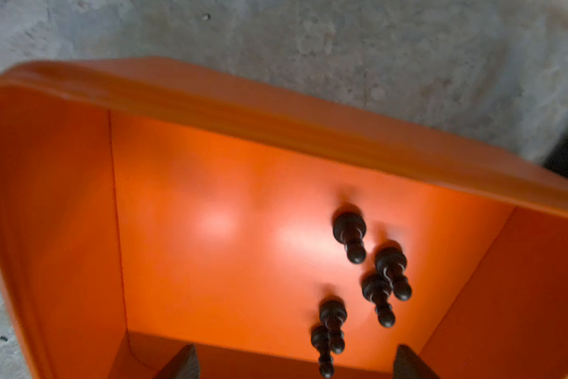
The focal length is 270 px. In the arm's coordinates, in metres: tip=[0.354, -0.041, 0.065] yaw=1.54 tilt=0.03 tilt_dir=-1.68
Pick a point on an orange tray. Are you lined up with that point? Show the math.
Orange tray: pixel (160, 180)
Where the gripper would land: (296, 261)
Gap right in the picture ≈ -0.060 m
Gap up in the picture ≈ 0.042 m
Picture right, in the arm's axes = (cos(yaw), sin(yaw)) = (cos(1.54), sin(1.54)) = (0.031, 1.000)
Picture up, in the arm's axes = (-sin(yaw), cos(yaw)) = (-1.000, 0.031)
Move = gap right · picture right + gap up · picture up = -0.060 · (0.031, 1.000) + 0.042 · (-1.000, 0.031) = (-0.044, -0.059) m
Goal = tip + move = (0.354, -0.041) + (-0.044, -0.059) = (0.310, -0.100) m
Length of the move = √((-0.044)² + (-0.059)²) = 0.074 m
Lined up (within 0.02 m)? 0.074 ≥ 0.02, so no
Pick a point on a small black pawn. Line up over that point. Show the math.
Small black pawn: pixel (349, 228)
Where the gripper would land: (296, 261)
Gap right in the picture ≈ 0.024 m
Gap up in the picture ≈ 0.025 m
Picture right, in the arm's axes = (cos(yaw), sin(yaw)) = (cos(1.54), sin(1.54)) = (0.031, 1.000)
Picture up, in the arm's axes = (-sin(yaw), cos(yaw)) = (-1.000, 0.031)
Move = gap right · picture right + gap up · picture up = 0.024 · (0.031, 1.000) + 0.025 · (-1.000, 0.031) = (-0.024, 0.025) m
Goal = tip + move = (0.354, -0.041) + (-0.024, 0.025) = (0.330, -0.016) m
Length of the move = √((-0.024)² + 0.025²) = 0.035 m
Lined up before moving (within 0.02 m)? 0.035 ≥ 0.02, so no
